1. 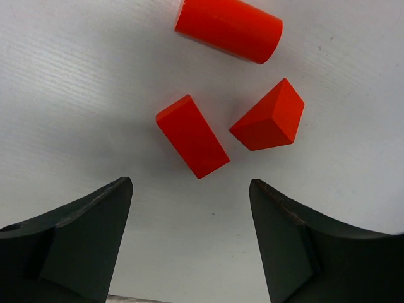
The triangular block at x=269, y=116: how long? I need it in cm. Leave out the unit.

4.7

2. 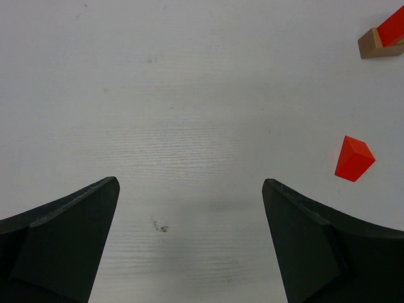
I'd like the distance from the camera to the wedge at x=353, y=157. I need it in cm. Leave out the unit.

25.7

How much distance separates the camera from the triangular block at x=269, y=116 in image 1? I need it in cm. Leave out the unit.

14.1

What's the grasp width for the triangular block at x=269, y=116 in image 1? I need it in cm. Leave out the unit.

3.3

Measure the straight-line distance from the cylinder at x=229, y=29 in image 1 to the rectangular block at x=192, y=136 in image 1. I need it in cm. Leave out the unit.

6.2

